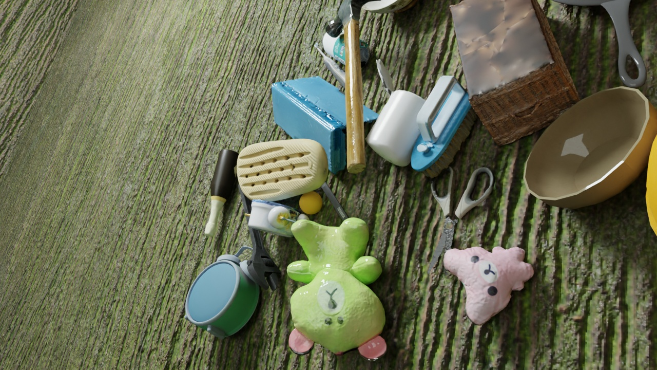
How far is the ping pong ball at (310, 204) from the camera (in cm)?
81.0
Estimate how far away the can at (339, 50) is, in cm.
89.8
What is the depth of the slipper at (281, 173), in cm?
84.9
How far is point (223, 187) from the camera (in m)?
0.957
